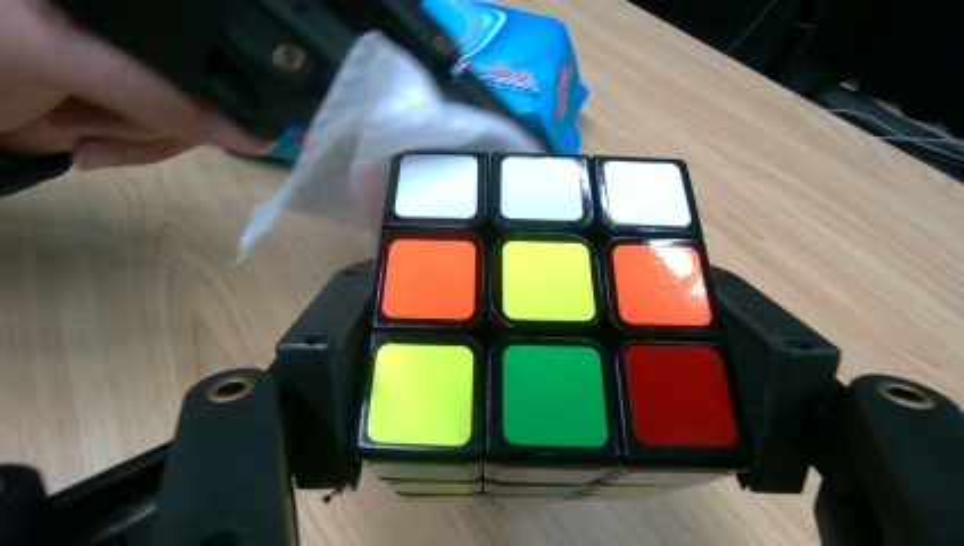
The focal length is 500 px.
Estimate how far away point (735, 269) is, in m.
0.265
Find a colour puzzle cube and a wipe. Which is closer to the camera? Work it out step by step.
Colour puzzle cube: at (551, 392), depth ≈ 7.6 cm
Wipe: at (387, 114), depth ≈ 11.7 cm
Compare the depths: 7.6 < 11.7
Closer to the camera: colour puzzle cube
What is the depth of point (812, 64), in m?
1.417
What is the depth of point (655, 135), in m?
0.349
